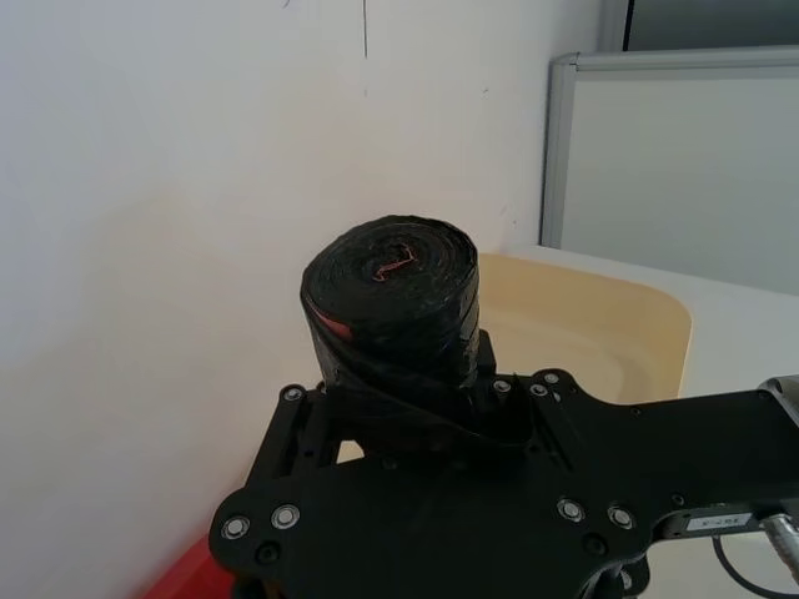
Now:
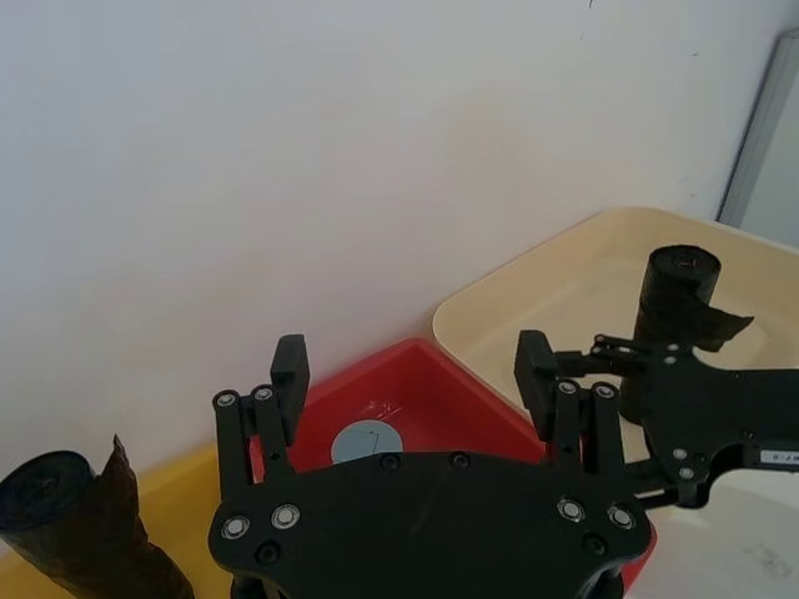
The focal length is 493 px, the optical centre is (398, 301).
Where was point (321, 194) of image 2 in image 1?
[21, 364]
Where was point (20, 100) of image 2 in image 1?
out of view
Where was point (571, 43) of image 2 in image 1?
[356, 92]
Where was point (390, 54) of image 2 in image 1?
[92, 139]
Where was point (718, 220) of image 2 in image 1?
[540, 243]
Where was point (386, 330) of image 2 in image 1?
[197, 494]
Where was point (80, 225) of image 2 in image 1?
out of view
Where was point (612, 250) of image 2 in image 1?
hidden
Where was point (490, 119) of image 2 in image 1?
[276, 196]
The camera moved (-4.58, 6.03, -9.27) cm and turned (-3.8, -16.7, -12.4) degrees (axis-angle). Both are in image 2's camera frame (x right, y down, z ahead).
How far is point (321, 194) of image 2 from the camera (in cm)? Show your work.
Same point in image 1: (21, 364)
Lens distortion: small
With the camera's turn undone = (21, 364) rotated by (3.8, 16.7, 12.4) degrees = (211, 268)
Disparity in x = 211 - 321 = -110 px
Pixels from centre = 211 - 398 = -187 px
Depth = (focal length * move right - pixels from centre * move ahead) / disparity = (493 * (-4.58) - (-187) * (-9.27)) / (-110) = (-2257.94 - 1733.49) / (-110) = -3991.43 / (-110) = 36.3 cm
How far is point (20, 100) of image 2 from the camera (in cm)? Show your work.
Same point in image 1: out of view, so can't triangulate
Depth by eye: about 22.5 cm
